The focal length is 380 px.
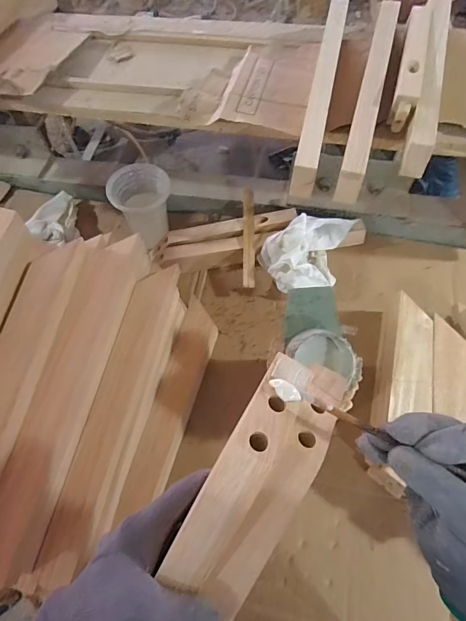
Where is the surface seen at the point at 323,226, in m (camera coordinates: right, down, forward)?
(0.176, -0.164, 0.754)

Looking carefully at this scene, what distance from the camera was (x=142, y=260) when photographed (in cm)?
63.2

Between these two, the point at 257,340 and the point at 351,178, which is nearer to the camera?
the point at 351,178

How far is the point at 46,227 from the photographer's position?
2.606 feet

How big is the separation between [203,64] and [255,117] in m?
0.228

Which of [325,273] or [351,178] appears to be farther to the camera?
[325,273]

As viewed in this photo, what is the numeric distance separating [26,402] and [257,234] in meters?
0.504

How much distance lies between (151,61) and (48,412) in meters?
0.663

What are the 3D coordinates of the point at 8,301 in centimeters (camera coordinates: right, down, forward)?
(-29.1, -1.2, 49.1)

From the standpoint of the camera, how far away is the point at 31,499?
410 millimetres

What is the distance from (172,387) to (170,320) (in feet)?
0.352

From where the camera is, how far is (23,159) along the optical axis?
3.090 ft

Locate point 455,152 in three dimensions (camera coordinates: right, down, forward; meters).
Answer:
(0.338, -0.240, 0.590)

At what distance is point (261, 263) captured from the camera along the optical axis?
767mm

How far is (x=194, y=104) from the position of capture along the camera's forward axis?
609 millimetres

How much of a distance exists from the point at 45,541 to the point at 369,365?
544mm

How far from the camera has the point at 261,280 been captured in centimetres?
77.1

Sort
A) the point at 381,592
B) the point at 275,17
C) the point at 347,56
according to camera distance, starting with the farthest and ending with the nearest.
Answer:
the point at 275,17 > the point at 347,56 > the point at 381,592

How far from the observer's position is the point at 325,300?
0.534 m

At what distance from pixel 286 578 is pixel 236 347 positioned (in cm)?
36.1

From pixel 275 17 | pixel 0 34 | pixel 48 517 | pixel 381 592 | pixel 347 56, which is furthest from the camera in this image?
pixel 275 17

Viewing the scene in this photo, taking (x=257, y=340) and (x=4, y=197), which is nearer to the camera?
(x=257, y=340)

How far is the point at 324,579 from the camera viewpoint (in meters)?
0.540
